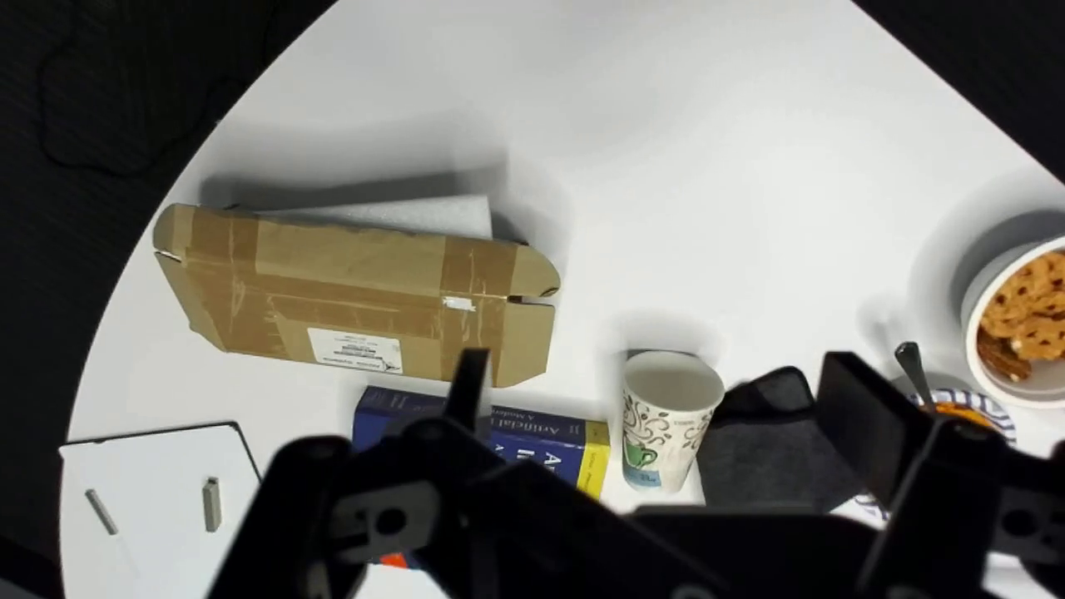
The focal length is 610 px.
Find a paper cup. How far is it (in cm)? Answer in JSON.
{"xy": [665, 433], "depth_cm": 51.8}
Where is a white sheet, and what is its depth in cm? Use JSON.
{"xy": [415, 218], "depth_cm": 46.0}
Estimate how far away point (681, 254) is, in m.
0.542
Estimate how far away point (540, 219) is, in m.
0.535
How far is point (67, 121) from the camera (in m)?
1.351
